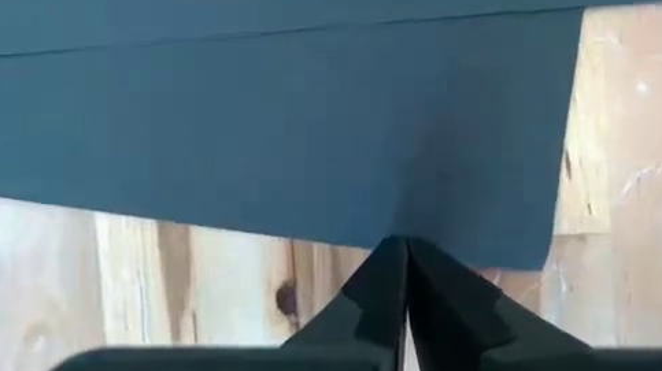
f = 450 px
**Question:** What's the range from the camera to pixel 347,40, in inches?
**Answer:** 4.3 inches.

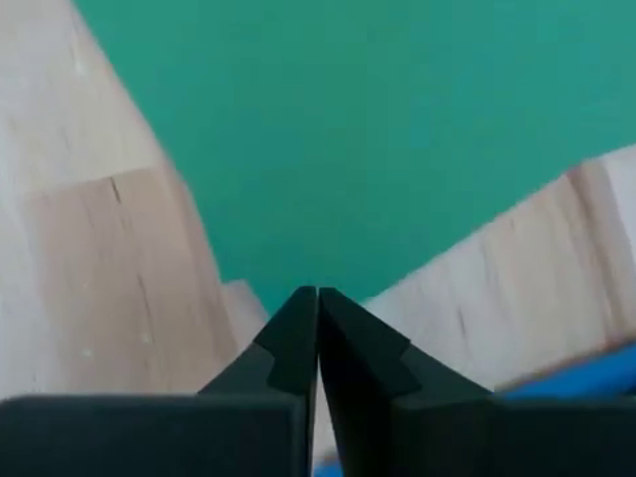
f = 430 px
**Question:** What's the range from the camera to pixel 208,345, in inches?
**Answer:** 4.8 inches.

